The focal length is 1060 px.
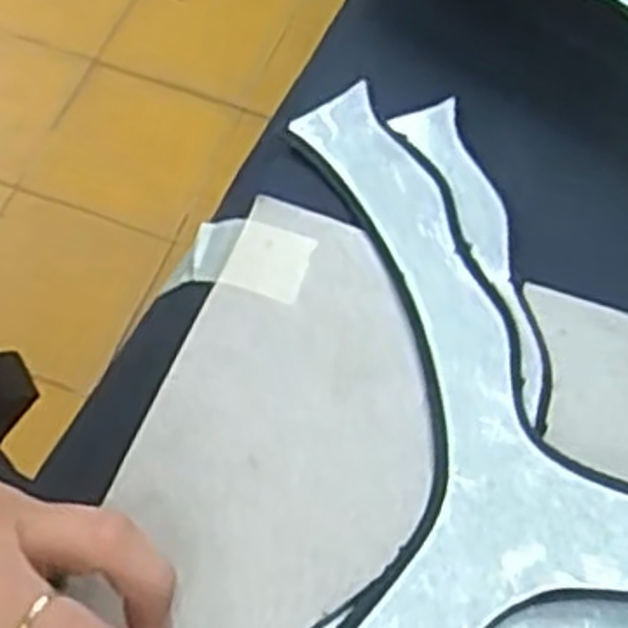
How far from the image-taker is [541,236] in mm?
330

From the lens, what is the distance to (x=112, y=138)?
126.2 centimetres

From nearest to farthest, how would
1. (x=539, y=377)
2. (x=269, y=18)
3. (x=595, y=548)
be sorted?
1. (x=595, y=548)
2. (x=539, y=377)
3. (x=269, y=18)

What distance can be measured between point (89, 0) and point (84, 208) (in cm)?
29.7

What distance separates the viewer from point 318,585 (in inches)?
11.04

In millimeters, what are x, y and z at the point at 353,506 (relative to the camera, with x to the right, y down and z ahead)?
(11, 52, 291)

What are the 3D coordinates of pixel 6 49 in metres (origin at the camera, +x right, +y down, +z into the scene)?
(-0.377, -0.325, 1.305)

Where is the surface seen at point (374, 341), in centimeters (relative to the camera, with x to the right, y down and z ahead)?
(1.8, 0.8, 31.4)

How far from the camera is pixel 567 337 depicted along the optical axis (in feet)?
1.026

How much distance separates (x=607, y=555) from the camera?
27.6 cm

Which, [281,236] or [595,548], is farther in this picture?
[281,236]

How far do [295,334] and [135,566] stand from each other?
0.086 m

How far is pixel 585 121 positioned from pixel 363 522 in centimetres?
15.5

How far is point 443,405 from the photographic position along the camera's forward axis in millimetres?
304

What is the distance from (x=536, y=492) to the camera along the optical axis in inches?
11.34

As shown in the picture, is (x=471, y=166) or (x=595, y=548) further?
(x=471, y=166)

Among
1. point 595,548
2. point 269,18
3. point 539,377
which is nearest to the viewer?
point 595,548

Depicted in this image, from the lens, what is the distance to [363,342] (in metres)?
0.314

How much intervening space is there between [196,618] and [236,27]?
3.748 feet

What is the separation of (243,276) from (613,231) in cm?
11.6

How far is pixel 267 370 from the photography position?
1.019ft

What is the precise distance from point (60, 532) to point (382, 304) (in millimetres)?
115

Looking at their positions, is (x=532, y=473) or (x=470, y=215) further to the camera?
(x=470, y=215)
